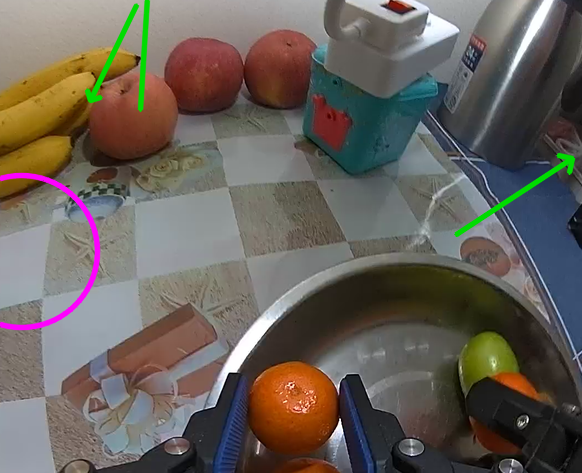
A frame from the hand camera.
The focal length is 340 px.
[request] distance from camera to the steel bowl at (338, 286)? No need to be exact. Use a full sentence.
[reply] The steel bowl at (338, 286) appears at a camera distance of 7 inches.
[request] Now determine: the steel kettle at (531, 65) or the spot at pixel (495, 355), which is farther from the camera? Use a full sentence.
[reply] Between the steel kettle at (531, 65) and the spot at pixel (495, 355), the one lying at greater depth is the steel kettle at (531, 65).
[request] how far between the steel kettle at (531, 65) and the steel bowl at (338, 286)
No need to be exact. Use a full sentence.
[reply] The steel kettle at (531, 65) and the steel bowl at (338, 286) are 12 inches apart.
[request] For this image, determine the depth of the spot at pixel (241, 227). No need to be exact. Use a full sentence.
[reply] The camera sees the spot at pixel (241, 227) at a depth of 9 inches.
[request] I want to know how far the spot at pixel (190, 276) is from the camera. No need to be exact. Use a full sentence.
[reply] Along the camera's viewing axis, the spot at pixel (190, 276) is 8 inches out.
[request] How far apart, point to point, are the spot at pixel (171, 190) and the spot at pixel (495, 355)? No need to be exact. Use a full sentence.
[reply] Between the spot at pixel (171, 190) and the spot at pixel (495, 355), the distance is 9 inches.
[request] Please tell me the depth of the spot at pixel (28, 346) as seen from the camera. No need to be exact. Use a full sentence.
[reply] The spot at pixel (28, 346) has a depth from the camera of 6 inches.
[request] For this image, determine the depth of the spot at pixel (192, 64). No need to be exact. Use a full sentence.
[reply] The spot at pixel (192, 64) is at a depth of 10 inches.
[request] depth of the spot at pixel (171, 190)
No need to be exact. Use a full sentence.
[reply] From the lens, the spot at pixel (171, 190) is about 9 inches away.
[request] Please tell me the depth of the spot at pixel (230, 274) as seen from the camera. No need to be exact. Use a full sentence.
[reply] The scene depth at the spot at pixel (230, 274) is 8 inches.
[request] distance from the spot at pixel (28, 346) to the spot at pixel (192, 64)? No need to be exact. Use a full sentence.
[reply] In the real scene, the spot at pixel (28, 346) and the spot at pixel (192, 64) are separated by 10 inches, point to point.
